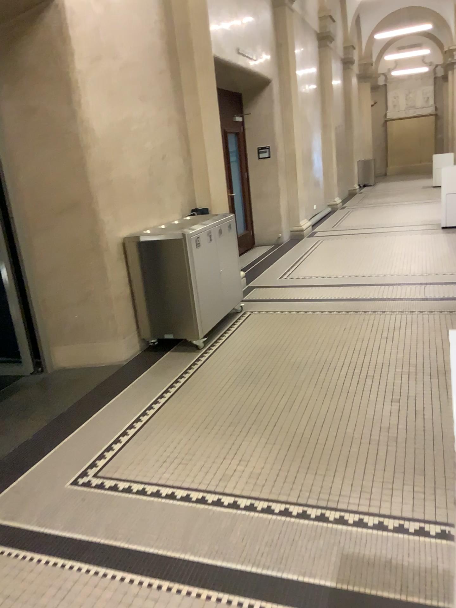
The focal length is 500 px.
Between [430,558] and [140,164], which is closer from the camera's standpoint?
[430,558]

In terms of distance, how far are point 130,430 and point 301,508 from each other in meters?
1.25

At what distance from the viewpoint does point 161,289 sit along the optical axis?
4145mm

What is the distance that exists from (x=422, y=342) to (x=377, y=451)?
1551mm

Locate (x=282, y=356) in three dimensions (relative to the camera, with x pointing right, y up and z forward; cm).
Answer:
(43, -46, 391)

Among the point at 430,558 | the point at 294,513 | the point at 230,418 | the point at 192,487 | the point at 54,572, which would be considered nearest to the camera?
the point at 430,558

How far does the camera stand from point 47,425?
3.21m

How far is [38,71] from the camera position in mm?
3592

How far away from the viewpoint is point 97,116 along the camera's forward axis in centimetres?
390

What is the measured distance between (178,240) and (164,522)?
2.31 m

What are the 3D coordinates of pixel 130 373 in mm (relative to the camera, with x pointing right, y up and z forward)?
(-749, -587, 3920)

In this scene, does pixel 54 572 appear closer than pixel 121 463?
Yes

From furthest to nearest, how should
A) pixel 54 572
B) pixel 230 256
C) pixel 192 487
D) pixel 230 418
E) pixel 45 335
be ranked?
1. pixel 230 256
2. pixel 45 335
3. pixel 230 418
4. pixel 192 487
5. pixel 54 572

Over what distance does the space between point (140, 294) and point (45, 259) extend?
79 centimetres

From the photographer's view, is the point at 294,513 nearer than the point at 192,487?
Yes

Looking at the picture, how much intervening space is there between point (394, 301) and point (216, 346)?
175 cm

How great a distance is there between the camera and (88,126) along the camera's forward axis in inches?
147

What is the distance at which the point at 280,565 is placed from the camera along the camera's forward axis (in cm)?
193

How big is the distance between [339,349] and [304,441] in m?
1.33

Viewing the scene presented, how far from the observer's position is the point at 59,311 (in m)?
4.09

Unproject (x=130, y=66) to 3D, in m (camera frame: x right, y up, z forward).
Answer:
(-0.82, 1.96, 4.29)

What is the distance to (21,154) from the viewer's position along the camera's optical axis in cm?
374

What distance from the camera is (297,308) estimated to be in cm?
492
